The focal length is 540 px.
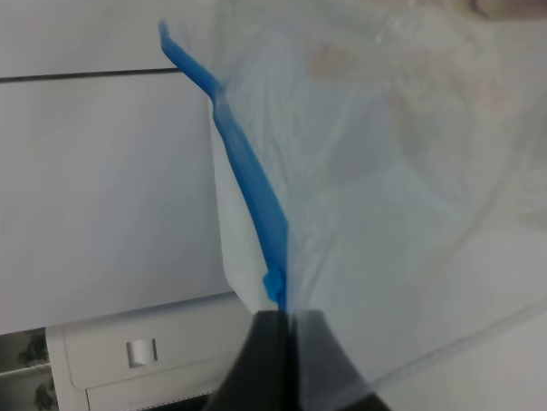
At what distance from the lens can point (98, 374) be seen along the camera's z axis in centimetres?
141.2

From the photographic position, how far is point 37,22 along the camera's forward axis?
0.688 m

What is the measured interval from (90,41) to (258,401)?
716 mm

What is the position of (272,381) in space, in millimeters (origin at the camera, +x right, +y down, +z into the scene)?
(0, 28, 87)

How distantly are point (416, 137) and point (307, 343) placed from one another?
261mm

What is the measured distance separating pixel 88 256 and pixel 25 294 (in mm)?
105

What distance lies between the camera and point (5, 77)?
703 millimetres

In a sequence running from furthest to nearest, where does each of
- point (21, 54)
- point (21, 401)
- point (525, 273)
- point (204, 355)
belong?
point (21, 401), point (204, 355), point (21, 54), point (525, 273)

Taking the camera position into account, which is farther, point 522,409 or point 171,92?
point 171,92

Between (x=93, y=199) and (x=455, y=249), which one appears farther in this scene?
(x=93, y=199)

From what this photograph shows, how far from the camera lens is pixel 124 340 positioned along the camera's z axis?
4.578 feet

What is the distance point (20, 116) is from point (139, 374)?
3.001 feet

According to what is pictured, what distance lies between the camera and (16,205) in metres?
0.763

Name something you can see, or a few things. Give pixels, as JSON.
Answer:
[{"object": "strip", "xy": [254, 197]}]

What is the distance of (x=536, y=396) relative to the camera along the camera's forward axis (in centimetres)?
27.6

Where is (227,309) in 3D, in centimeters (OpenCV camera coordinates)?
(-12.1, 27.6, 144.3)

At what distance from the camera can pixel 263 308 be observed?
0.722 metres

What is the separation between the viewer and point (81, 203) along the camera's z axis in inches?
31.07
